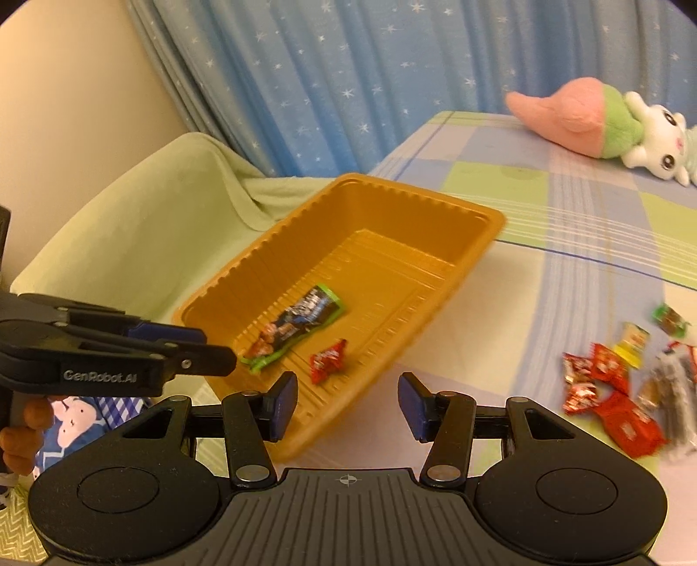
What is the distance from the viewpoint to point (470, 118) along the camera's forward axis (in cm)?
57.5

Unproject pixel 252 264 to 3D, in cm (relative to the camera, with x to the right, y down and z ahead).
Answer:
(-10.1, -4.0, 33.6)

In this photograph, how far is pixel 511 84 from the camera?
0.535 metres

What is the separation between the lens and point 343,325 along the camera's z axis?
12.37 inches

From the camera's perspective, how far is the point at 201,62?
0.825 m

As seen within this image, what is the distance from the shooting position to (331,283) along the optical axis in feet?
1.176

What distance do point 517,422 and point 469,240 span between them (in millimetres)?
248

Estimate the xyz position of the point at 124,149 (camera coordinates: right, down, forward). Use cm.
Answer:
(-87.4, -59.8, 95.9)

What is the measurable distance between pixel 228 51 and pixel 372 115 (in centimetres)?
59.5

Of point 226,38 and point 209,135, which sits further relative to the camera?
point 209,135

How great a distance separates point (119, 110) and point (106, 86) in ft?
0.428

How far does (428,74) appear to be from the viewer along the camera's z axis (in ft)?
2.041

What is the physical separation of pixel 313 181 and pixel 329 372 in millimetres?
809

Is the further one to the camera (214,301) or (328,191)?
(328,191)

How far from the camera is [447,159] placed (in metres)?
0.468

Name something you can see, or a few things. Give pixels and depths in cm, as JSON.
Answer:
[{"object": "plush toy", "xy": [600, 126], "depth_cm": 30.4}, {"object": "long snack packet", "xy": [296, 328], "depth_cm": 30.6}, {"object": "red candy", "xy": [327, 360], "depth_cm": 27.1}]

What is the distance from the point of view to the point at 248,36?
0.727m
